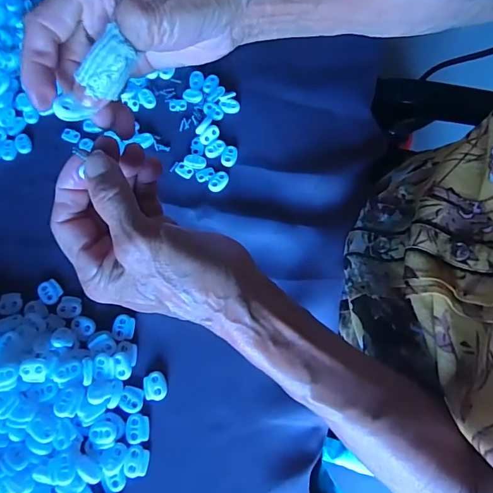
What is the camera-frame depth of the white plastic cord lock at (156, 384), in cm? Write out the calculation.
Opposite edges: (155, 371), (155, 401)
Physical span across the view ≈ 2.5 cm
Span in the image = 401 - 371 = 30 px
Focal length ≈ 410 px
Depth = focal length · physical span / span in the image = 410 · 2.5 / 30 = 34.2 cm
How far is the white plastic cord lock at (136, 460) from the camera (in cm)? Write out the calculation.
Opposite edges: (136, 445), (136, 477)
Physical span across the view ≈ 2.5 cm
Span in the image = 477 - 445 = 32 px
Depth = focal length · physical span / span in the image = 410 · 2.5 / 32 = 32.0 cm
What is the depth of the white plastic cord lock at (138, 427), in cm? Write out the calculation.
Opposite edges: (137, 413), (137, 444)
Physical span across the view ≈ 2.5 cm
Span in the image = 444 - 413 = 31 px
Depth = focal length · physical span / span in the image = 410 · 2.5 / 31 = 33.1 cm
